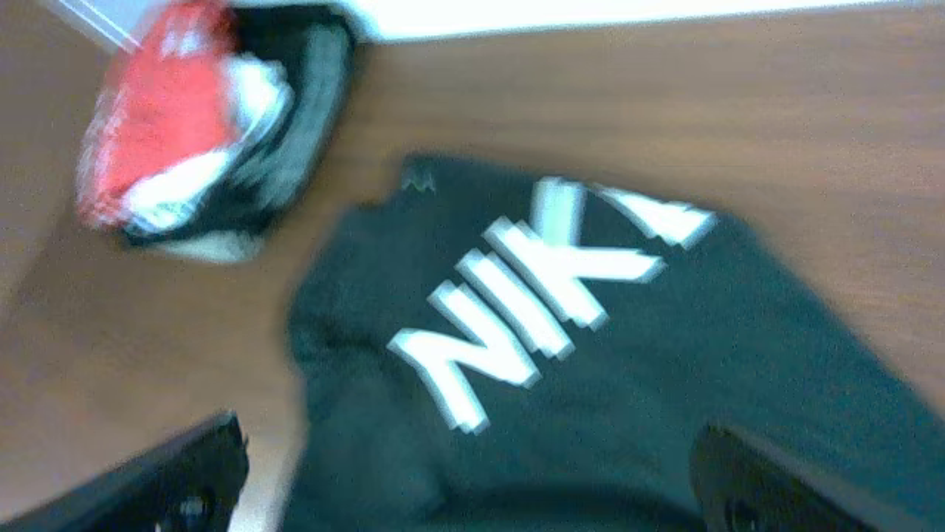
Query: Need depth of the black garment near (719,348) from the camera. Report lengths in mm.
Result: 287 millimeters.
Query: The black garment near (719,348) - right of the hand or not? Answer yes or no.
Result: Yes.
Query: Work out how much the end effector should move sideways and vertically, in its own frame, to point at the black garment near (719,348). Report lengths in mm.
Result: Right 150 millimeters; down 94 millimeters.
